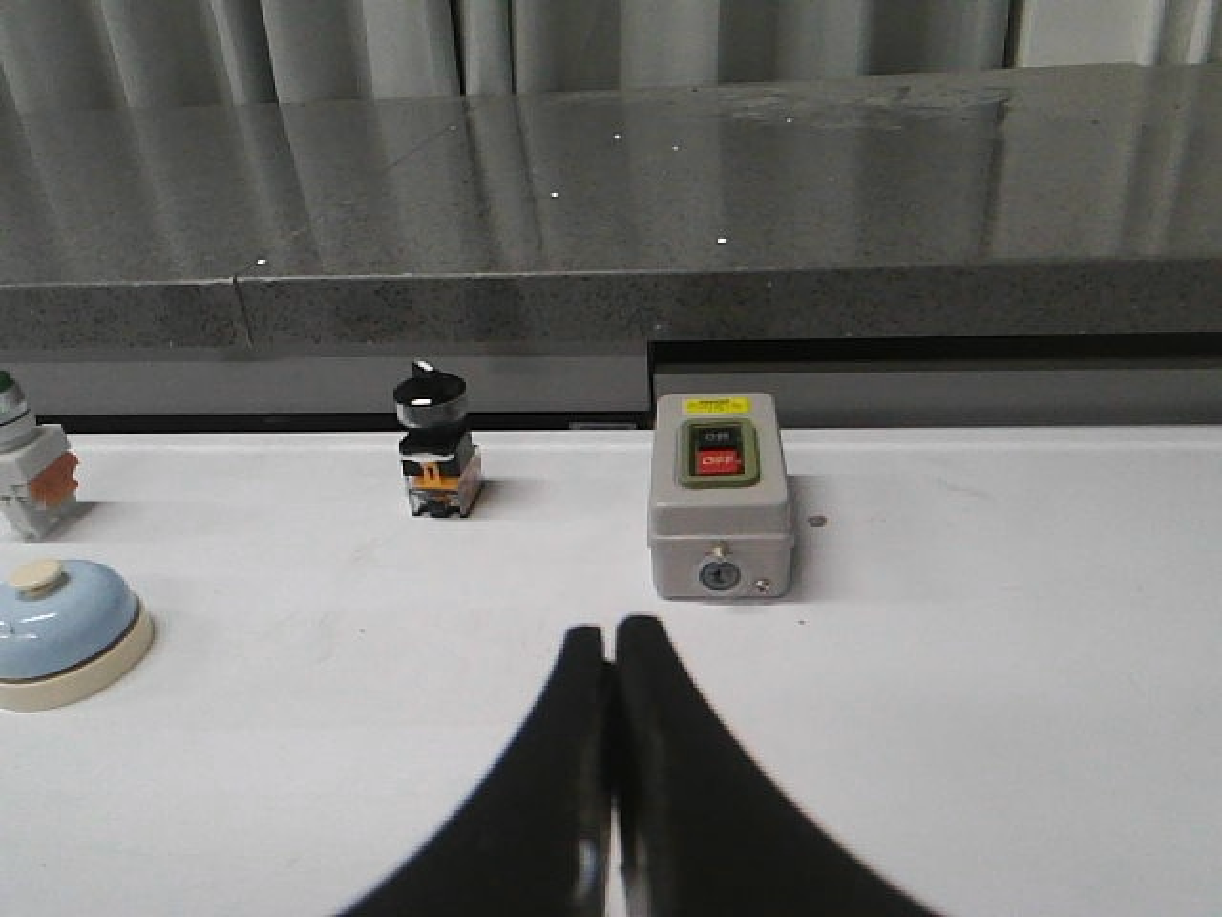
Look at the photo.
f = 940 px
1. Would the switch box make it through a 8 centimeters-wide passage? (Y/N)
Y
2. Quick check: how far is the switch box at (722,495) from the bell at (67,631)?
25.9 centimeters
